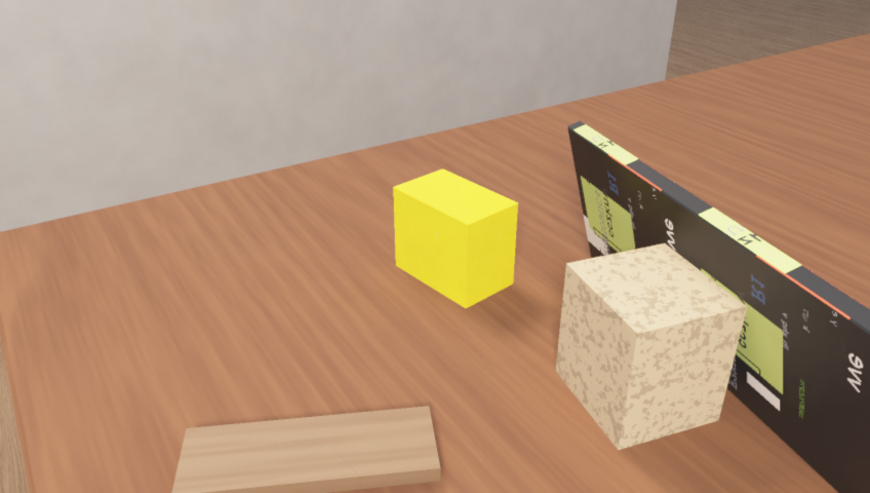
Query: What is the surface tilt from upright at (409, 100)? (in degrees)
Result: 0 degrees
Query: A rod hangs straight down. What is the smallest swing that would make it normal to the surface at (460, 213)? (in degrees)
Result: 0 degrees
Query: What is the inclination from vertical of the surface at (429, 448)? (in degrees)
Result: 90 degrees
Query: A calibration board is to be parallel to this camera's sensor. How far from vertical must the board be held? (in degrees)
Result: 30 degrees
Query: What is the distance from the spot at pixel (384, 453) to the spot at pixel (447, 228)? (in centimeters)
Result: 10.2 cm
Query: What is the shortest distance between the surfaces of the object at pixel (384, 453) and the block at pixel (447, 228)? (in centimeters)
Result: 6.8 cm
